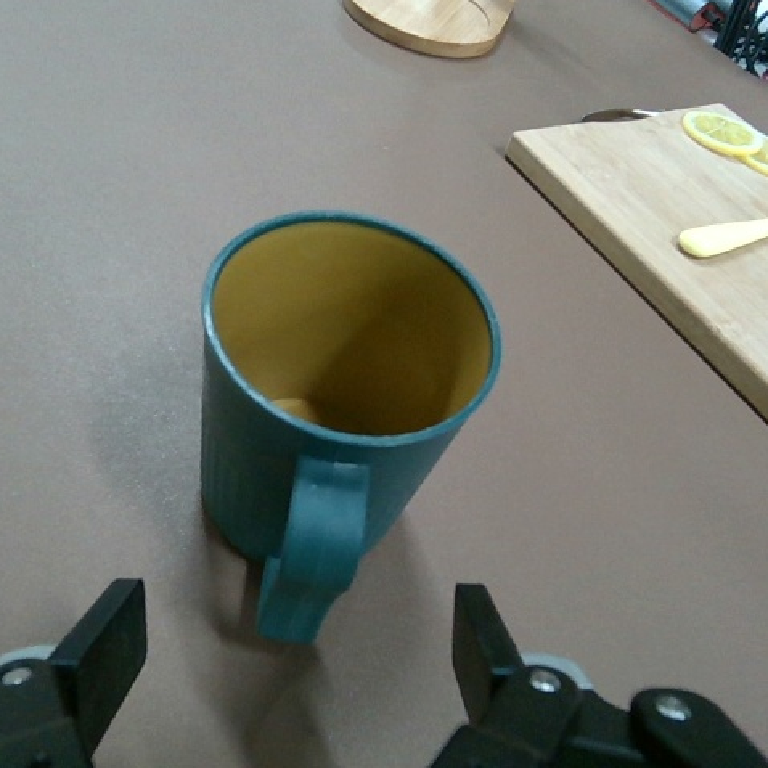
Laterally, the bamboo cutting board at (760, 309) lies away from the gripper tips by 9.8 in to the right.
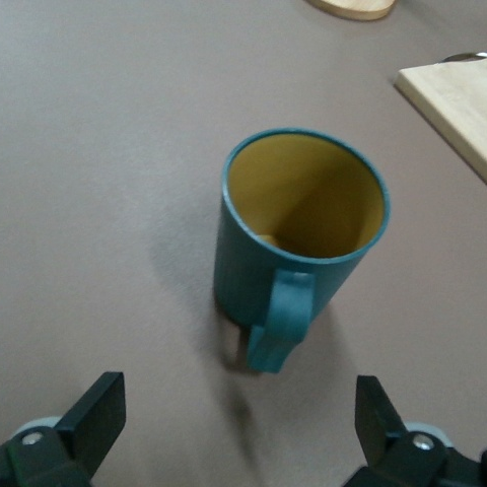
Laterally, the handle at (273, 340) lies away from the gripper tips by 0.5 in to the right.
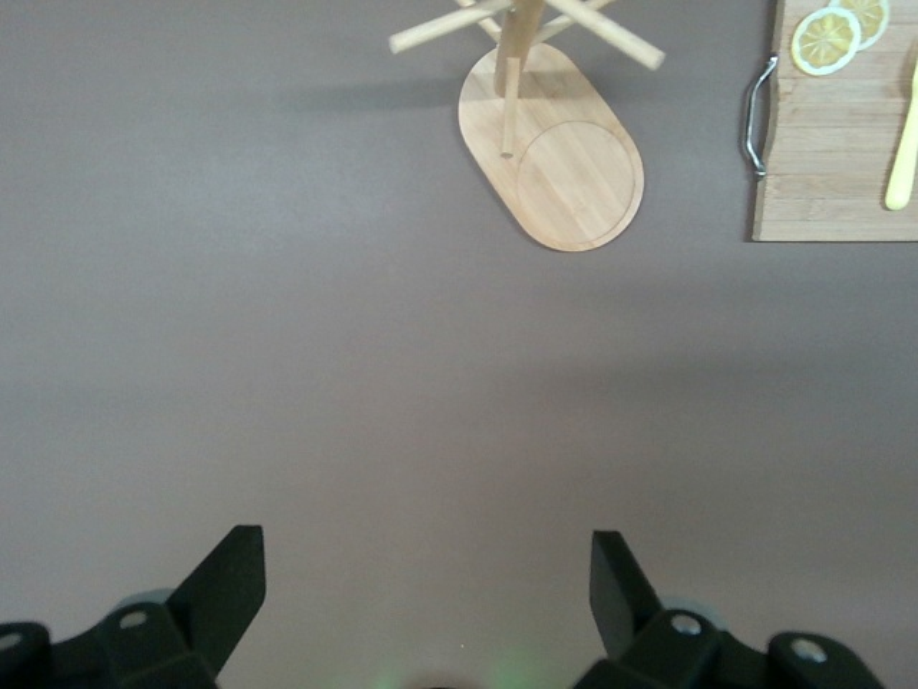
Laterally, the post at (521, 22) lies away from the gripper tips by 1.8 in to the right.
